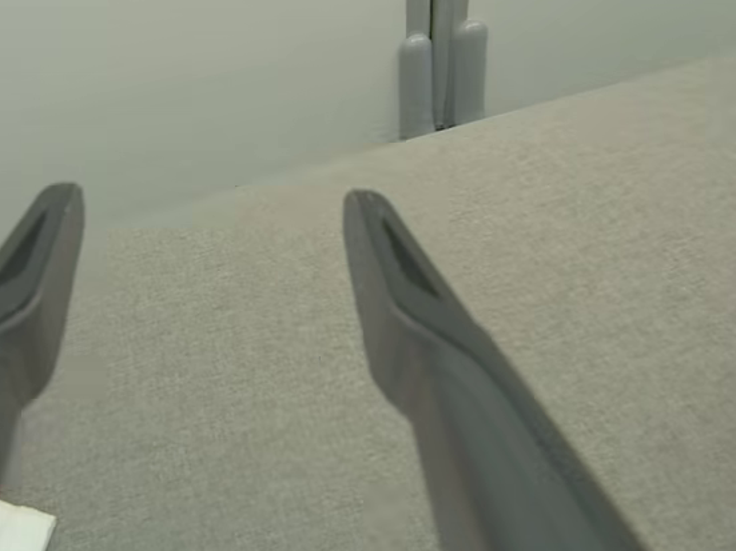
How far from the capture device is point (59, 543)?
275 mm

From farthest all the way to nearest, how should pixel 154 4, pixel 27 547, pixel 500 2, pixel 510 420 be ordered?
pixel 500 2
pixel 154 4
pixel 27 547
pixel 510 420

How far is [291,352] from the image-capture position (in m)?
0.338

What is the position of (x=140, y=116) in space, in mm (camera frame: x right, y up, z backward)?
(-260, 185, -716)

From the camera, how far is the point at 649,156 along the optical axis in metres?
0.439

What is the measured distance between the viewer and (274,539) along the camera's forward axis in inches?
11.05

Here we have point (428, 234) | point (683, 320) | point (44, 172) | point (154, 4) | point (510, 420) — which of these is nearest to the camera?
point (510, 420)

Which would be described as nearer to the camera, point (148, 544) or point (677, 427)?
point (148, 544)

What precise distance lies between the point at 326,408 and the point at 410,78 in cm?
60.0

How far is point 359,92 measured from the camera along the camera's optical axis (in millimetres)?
816

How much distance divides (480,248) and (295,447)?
0.152 metres

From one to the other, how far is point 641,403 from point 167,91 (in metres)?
0.574

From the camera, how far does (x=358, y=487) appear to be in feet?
0.969

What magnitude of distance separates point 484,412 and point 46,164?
0.757m

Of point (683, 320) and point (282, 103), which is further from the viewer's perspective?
point (282, 103)

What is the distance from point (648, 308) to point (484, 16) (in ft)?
1.840

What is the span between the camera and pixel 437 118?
0.892 m

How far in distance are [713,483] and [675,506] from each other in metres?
0.019

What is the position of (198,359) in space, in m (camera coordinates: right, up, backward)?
(-0.086, -0.044, -0.335)

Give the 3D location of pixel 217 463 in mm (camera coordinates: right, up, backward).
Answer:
(-67, -85, -300)

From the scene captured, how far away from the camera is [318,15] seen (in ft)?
2.350

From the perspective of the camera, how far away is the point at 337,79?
0.788 m

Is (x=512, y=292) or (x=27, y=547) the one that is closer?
(x=27, y=547)
